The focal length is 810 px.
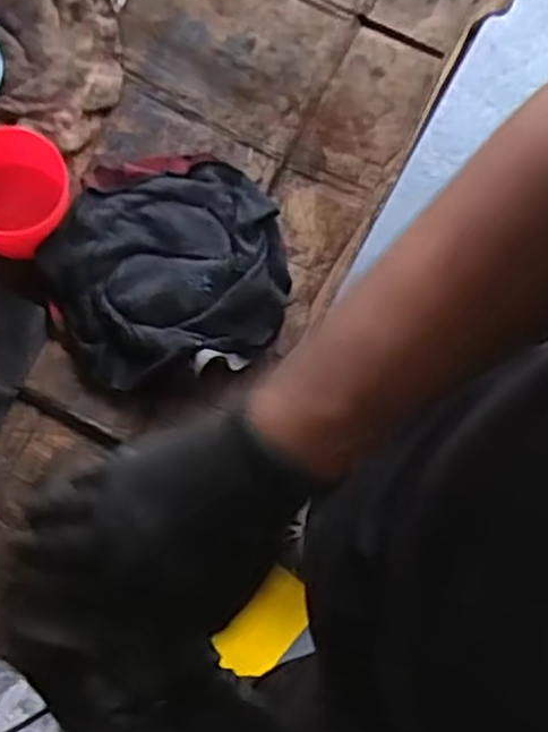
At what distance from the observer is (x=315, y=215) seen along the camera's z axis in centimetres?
55.1

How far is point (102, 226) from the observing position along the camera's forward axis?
52.6 cm

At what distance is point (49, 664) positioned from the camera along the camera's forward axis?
45.1cm

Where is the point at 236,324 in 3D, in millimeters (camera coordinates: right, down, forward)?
(-25, -24, 519)

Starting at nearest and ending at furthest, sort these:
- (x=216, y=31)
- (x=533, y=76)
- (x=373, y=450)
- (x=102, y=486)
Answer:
(x=373, y=450), (x=102, y=486), (x=216, y=31), (x=533, y=76)

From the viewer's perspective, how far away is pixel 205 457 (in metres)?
0.384

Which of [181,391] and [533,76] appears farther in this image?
[533,76]

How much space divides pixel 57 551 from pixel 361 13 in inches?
16.56

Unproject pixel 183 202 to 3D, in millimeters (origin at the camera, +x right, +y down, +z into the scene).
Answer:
(-60, -104, 539)

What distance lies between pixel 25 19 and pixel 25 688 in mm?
439

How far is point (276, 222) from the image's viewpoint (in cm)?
54.4

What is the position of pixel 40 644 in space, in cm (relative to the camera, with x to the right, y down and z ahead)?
(-13.8, 16.5, 45.4)

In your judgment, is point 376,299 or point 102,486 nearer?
point 376,299

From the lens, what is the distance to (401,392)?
1.183 feet

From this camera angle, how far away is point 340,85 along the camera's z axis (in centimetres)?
58.1

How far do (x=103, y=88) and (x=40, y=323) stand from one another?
168mm

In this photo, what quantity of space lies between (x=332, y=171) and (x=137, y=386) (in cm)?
19.6

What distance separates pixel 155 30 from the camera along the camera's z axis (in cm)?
58.2

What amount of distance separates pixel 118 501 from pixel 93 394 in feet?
0.401

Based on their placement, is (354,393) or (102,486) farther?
(102,486)

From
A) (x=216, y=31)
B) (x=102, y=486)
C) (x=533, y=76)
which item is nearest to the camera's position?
(x=102, y=486)

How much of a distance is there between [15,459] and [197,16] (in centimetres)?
32.8

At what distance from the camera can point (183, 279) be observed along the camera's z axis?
0.518 m
